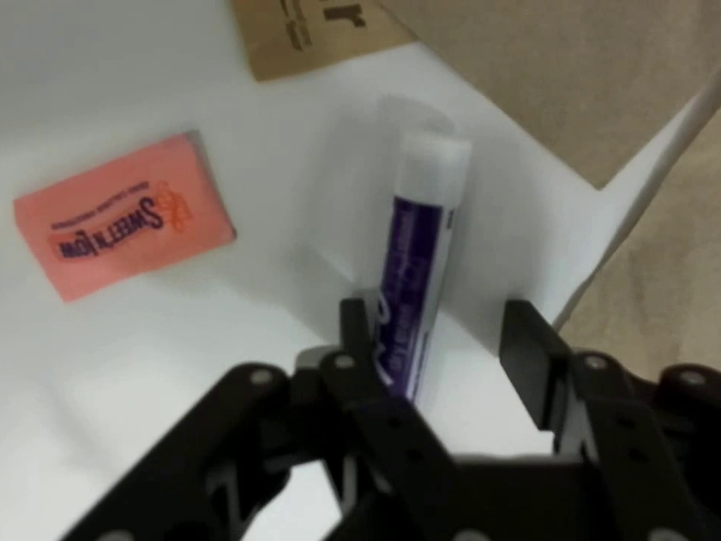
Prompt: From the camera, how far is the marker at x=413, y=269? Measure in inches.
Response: 6.2 inches

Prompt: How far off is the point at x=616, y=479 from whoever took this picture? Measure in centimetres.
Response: 8.3 centimetres

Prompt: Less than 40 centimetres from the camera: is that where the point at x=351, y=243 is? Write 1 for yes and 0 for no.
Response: 1

